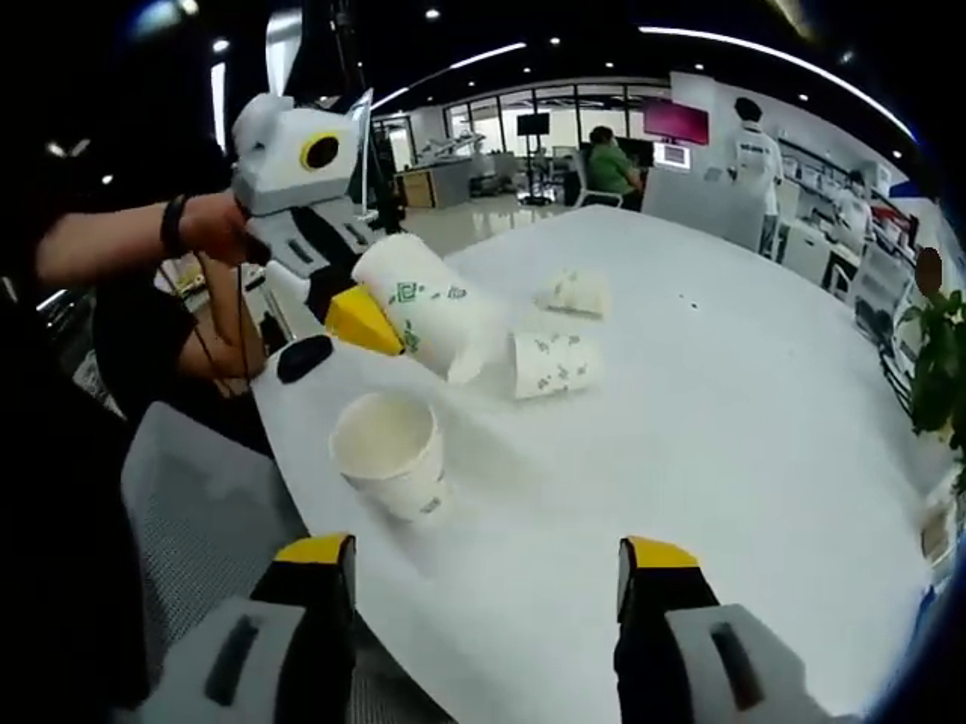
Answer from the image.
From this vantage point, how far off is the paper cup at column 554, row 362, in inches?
11.4 in.
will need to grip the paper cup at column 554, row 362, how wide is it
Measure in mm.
58 mm.
